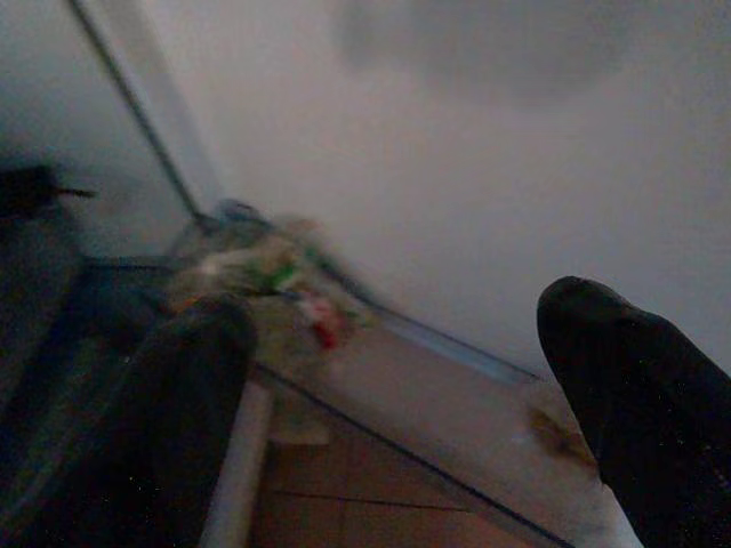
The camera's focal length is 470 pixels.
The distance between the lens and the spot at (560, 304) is 0.095 meters.
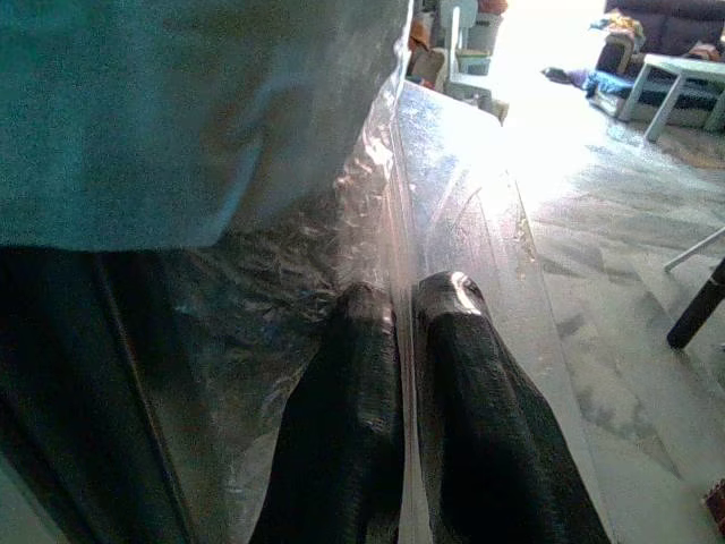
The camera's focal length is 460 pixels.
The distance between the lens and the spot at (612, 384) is 0.996 meters.
